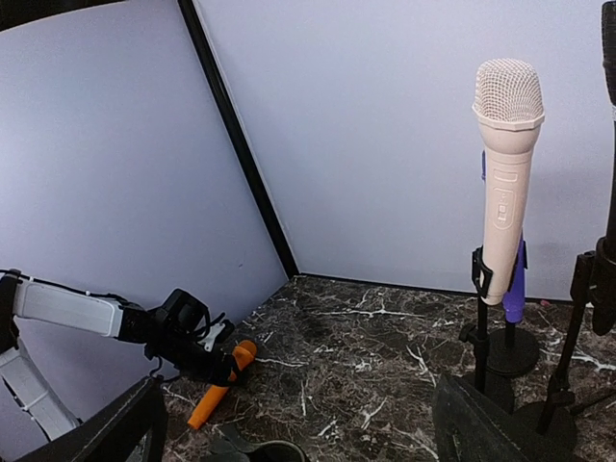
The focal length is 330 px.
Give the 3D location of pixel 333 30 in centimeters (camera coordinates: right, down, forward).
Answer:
(6.9, -40.2, 57.3)

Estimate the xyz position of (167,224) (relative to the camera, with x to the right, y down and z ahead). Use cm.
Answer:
(-32.7, -1.7, 77.9)

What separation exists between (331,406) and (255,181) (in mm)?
646

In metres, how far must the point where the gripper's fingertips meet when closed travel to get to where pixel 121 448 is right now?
0.055

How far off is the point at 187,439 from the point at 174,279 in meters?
0.398

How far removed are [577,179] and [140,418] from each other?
0.623 meters

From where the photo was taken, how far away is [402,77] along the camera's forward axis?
54.1 cm

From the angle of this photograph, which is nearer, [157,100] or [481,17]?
[481,17]

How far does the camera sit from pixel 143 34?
0.695 meters

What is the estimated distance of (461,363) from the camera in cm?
49.0

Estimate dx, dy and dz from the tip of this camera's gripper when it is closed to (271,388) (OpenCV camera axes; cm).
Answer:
(-5.4, 25.7, 50.6)

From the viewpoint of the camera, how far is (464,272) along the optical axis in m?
0.648

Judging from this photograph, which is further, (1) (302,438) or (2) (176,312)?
(2) (176,312)

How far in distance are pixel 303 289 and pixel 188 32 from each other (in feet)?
2.656

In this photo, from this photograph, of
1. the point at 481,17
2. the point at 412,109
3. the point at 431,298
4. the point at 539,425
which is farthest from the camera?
the point at 431,298

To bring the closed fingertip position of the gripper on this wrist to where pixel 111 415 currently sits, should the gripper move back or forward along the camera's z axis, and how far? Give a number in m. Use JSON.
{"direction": "back", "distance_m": 0.027}

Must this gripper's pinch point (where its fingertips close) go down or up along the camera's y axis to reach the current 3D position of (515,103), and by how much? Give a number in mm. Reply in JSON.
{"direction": "up", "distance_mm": 126}

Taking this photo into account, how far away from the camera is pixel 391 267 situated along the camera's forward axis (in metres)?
0.783

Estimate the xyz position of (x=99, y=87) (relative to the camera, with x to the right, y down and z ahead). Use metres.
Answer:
(-0.475, -0.344, 0.634)

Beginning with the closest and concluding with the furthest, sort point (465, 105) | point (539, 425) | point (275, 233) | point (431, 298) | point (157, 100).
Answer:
point (539, 425), point (465, 105), point (431, 298), point (157, 100), point (275, 233)

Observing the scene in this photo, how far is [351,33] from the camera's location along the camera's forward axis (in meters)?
0.553

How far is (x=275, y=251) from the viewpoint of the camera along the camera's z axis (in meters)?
1.026

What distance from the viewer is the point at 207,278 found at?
0.857 metres

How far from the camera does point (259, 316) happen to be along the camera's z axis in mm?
863

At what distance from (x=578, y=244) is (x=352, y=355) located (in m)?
0.486

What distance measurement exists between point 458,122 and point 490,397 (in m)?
0.455

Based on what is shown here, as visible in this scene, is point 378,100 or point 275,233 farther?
point 275,233
